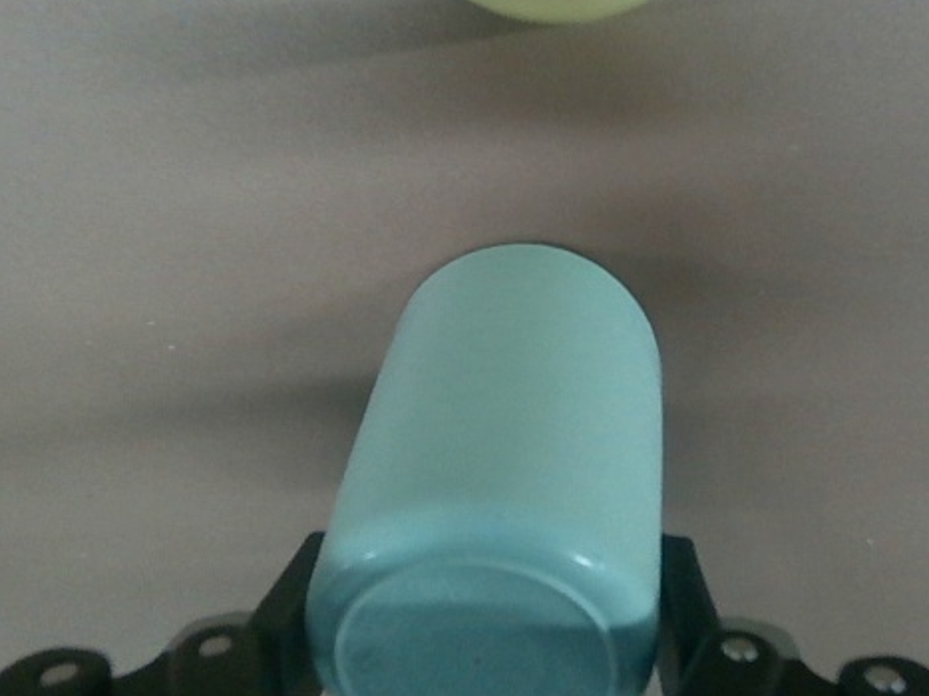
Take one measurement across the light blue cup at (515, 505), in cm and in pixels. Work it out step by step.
Actual size ≈ 5.7 cm
Edges: (337, 502), (659, 508)
Size in pixels = √((659 - 337)² + (508 - 502)²) = 322 px
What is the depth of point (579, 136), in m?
0.171
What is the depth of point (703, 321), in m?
0.187
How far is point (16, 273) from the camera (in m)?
0.190
